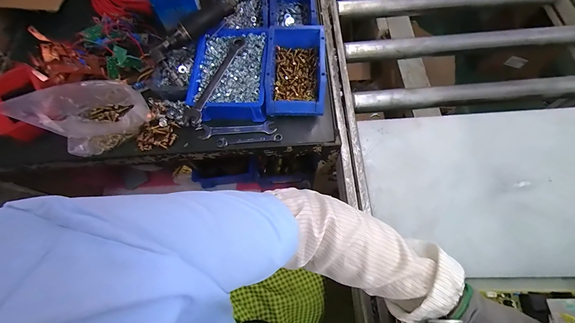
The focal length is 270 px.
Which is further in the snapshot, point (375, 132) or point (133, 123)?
point (375, 132)

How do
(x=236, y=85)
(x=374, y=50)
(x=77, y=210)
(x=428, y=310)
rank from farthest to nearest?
(x=374, y=50) > (x=236, y=85) > (x=428, y=310) > (x=77, y=210)

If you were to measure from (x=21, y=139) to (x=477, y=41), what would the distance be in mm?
1019

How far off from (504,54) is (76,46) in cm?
170.1

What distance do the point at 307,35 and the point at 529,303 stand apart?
580 mm

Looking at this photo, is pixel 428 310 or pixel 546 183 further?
pixel 546 183

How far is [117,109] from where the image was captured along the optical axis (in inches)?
21.73

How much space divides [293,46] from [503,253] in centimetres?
54.0

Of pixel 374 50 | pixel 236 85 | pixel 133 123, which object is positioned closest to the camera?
pixel 133 123

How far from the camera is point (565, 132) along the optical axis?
0.525m

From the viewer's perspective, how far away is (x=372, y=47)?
2.105 feet

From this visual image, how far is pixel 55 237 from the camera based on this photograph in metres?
0.144

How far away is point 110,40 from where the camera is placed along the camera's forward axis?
21.65 inches

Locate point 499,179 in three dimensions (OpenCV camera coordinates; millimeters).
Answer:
(391, 34, 491)

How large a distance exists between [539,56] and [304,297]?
1.552 meters

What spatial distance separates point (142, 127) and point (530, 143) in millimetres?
766

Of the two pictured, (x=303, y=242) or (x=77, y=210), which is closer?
(x=77, y=210)

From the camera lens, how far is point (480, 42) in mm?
631

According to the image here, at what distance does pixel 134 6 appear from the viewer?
60.1 cm

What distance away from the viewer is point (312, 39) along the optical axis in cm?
56.3

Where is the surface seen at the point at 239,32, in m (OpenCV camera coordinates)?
(-0.101, -0.269, 0.553)

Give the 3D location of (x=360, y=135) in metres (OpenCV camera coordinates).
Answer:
(0.146, -0.051, 0.535)

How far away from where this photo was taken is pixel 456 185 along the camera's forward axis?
0.494 metres
